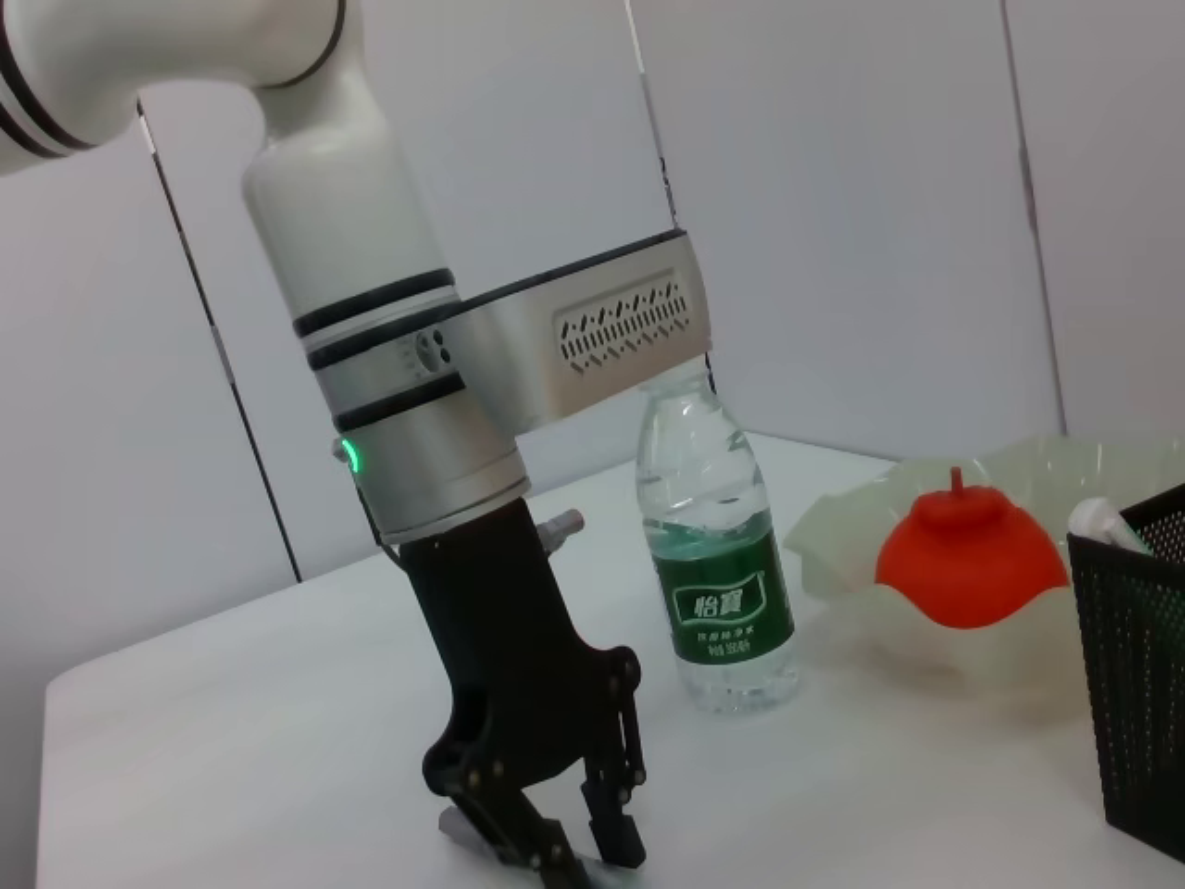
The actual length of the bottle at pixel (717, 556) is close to 15.7cm.
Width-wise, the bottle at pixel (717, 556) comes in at 5.6cm.
